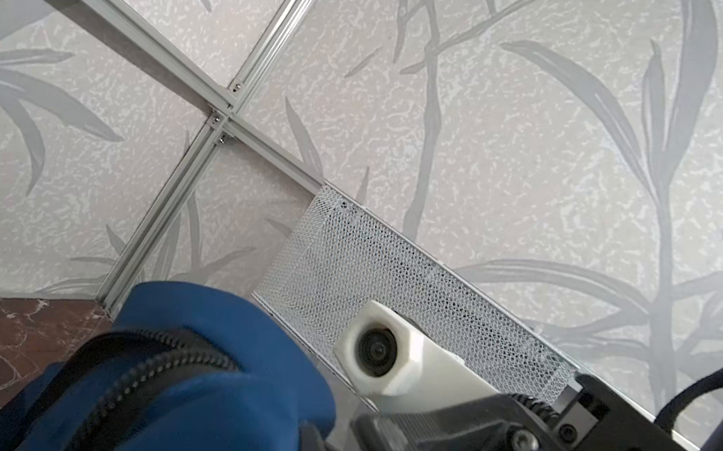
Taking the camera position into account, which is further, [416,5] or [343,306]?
[416,5]

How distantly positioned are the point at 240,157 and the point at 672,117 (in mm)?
610

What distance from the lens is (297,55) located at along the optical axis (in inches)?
31.23

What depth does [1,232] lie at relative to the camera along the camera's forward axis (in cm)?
54.9

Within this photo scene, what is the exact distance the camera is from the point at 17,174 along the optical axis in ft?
1.735

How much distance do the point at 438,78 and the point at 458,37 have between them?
6.7cm

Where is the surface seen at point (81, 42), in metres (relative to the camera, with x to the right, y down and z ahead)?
(-0.342, -0.210, 0.509)

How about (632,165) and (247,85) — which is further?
(247,85)

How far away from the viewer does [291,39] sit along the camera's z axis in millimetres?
800

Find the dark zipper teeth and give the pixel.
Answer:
(127, 381)

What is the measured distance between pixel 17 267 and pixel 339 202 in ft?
1.548

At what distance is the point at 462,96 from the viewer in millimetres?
728

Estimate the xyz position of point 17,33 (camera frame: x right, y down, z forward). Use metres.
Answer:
(-0.374, -0.196, 0.440)

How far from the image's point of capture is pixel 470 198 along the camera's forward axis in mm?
705

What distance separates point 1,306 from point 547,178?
741 millimetres

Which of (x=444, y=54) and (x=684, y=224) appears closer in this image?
(x=684, y=224)

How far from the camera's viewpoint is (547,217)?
68.2 centimetres

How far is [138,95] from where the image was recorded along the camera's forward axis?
2.049 ft
